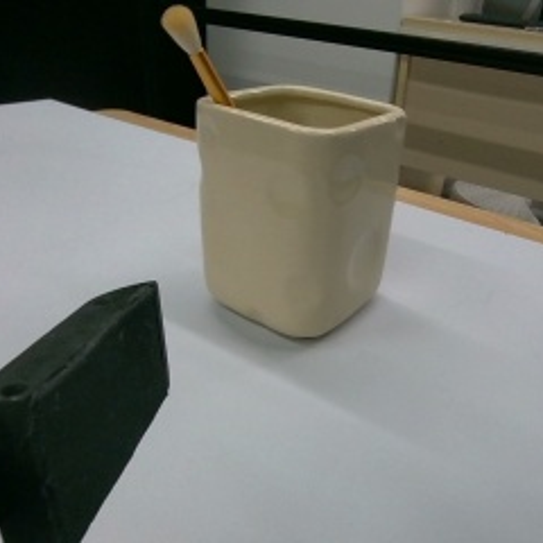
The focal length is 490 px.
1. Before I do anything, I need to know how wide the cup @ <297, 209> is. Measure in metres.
0.091 m
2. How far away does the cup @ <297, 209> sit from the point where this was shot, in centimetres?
20.5 cm
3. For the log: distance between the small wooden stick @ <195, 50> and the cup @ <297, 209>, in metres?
0.076 m
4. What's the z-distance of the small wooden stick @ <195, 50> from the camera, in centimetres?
19.9 cm
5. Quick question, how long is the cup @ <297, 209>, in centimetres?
13.4 cm
